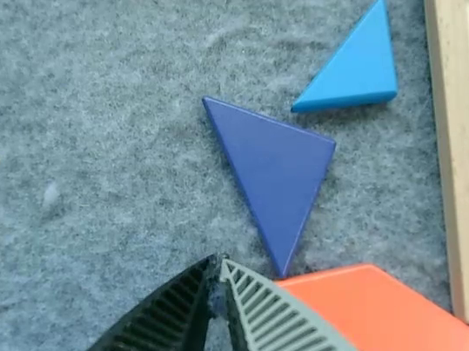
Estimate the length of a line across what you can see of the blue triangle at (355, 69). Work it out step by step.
Physical size ≈ 2.3 cm
Edge pixels: (335, 53), (391, 98)
Size in pixels = √((391 − 335)² + (98 − 53)²) = 72 px
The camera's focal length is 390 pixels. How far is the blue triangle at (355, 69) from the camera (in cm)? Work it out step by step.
Distance = focal length × physical size / size in pixels = 390 × 2.3 / 72 = 12.5 cm
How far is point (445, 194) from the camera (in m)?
0.127
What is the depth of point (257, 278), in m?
0.113
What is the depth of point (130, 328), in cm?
9.3
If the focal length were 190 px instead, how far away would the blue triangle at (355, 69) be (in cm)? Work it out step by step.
Distance = focal length × physical size / size in pixels = 190 × 2.3 / 72 = 6.1 cm
